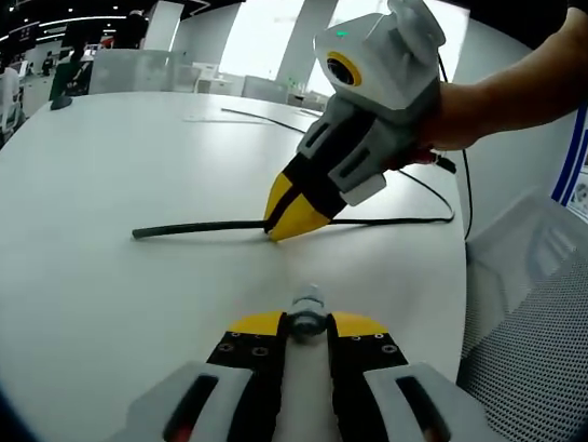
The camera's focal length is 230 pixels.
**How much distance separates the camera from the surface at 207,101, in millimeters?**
780mm from the camera.

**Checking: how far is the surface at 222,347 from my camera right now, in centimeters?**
I'd say 7.5cm.

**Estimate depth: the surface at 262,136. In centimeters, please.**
Around 48.6cm.

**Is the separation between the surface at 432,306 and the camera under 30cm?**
yes

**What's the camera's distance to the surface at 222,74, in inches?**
I'd estimate 161.2in.

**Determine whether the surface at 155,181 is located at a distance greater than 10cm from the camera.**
yes

